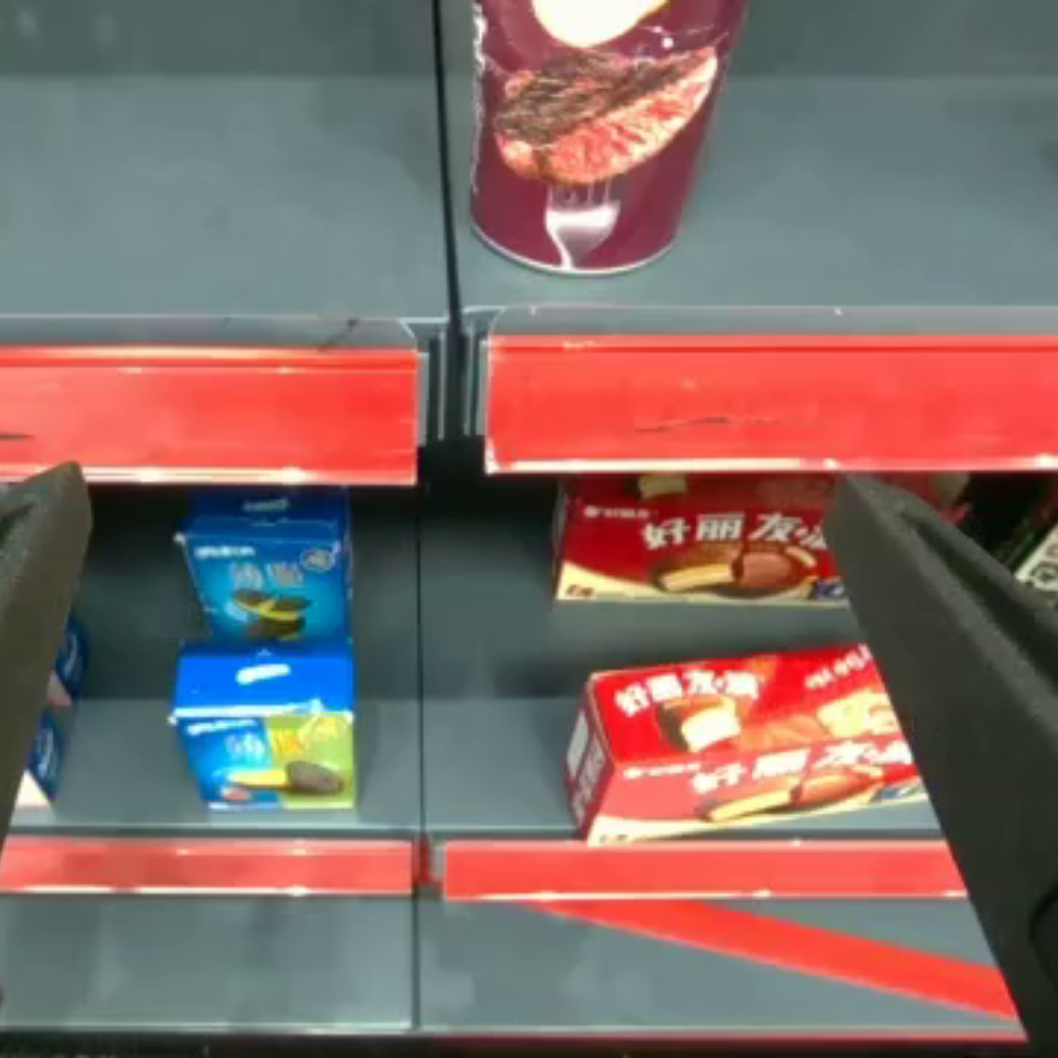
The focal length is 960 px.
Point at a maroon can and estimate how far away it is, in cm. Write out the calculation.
Position in the image: (601, 124)
Endpoints: (477, 136), (703, 136)
Span in the image = 703 − 477 = 226 px
True span ≈ 5.9 cm
Distance = focal length × true span / span in the image = 960 × 5.9 / 226 = 25.1 cm
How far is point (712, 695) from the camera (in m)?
0.502
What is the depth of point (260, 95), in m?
0.337
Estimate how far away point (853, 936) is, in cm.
80.8
